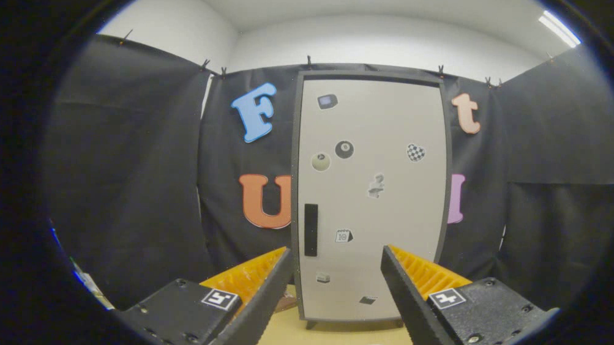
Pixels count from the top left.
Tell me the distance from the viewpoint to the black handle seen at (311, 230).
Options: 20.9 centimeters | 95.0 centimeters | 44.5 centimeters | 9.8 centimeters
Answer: 44.5 centimeters
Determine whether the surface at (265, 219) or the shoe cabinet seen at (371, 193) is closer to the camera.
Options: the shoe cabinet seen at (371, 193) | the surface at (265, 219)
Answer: the shoe cabinet seen at (371, 193)
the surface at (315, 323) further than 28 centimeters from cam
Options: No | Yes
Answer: Yes
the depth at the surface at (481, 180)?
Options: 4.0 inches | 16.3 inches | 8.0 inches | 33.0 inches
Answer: 33.0 inches
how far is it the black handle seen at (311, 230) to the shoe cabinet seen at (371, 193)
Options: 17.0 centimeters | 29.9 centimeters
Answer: 17.0 centimeters
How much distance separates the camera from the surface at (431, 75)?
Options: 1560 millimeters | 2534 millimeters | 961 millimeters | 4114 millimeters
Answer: 961 millimeters
